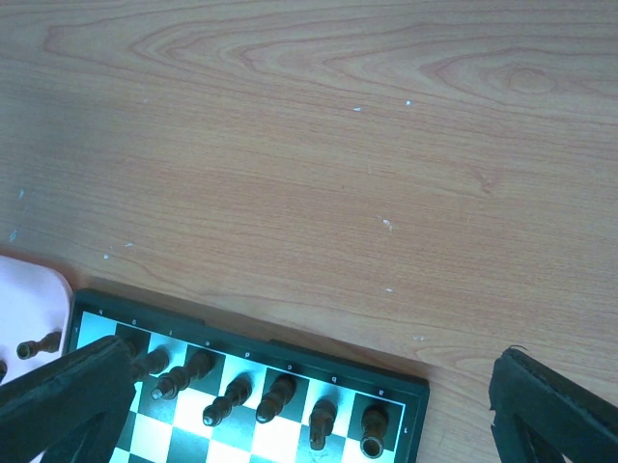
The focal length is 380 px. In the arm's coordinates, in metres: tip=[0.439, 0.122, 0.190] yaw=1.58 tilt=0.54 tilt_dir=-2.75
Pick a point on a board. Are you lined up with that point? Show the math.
Board: pixel (164, 431)
Where the gripper would land: (369, 290)
Offset right in the image: about -0.151 m
Offset up in the image: about -0.109 m
Image right, in the arm's axes = (cos(yaw), sin(yaw)) = (cos(1.58), sin(1.58)) = (-0.009, 1.000)
Image up, in the arm's axes = (-sin(yaw), cos(yaw)) = (-1.000, -0.009)
Move = offset right * image right + offset up * image up = -0.151 * (-0.009, 1.000) + (-0.109) * (-1.000, -0.009) = (0.110, -0.150) m
Target = tip + move = (0.439, 0.122) + (0.110, -0.150) = (0.549, -0.028) m
Length of the move = sqrt(0.110^2 + (-0.150)^2) = 0.186 m
Lined up (within 0.02 m)? 0.186 >= 0.02, so no
